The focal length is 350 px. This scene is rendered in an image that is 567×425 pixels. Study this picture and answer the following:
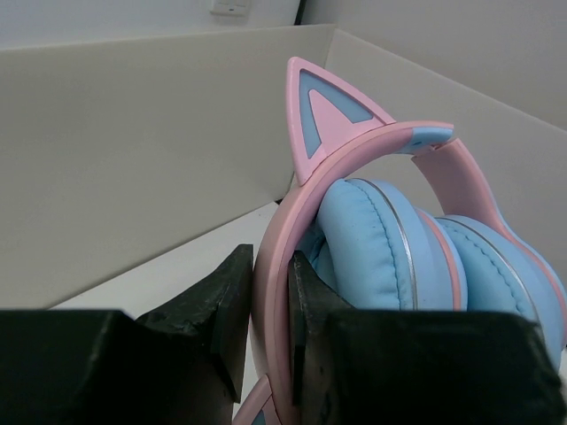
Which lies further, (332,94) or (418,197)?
(418,197)

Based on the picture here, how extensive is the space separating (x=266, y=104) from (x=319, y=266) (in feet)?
2.482

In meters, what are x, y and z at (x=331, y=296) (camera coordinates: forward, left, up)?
(0.091, -0.013, -0.021)

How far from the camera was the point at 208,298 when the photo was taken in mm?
88

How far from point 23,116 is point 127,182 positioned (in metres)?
0.218

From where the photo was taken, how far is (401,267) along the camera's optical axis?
0.111 metres

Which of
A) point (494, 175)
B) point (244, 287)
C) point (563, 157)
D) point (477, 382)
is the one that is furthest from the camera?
point (494, 175)

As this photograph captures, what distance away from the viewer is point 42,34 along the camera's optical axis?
1.521ft

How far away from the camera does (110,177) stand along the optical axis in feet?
2.051

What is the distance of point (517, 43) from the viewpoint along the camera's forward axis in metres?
0.636

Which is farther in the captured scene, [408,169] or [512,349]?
[408,169]

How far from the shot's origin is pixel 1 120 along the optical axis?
0.446m

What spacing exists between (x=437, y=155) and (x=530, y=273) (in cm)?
6.7

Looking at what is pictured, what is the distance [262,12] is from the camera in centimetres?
73.3

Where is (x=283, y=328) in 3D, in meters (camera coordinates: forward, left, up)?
(0.123, 0.000, -0.040)

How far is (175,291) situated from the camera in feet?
2.644

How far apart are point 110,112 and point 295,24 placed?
1.847 feet

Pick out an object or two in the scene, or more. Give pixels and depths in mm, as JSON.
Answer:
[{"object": "pink headband", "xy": [273, 302], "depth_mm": 124}, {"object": "blue ear cups", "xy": [381, 240], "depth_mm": 115}]
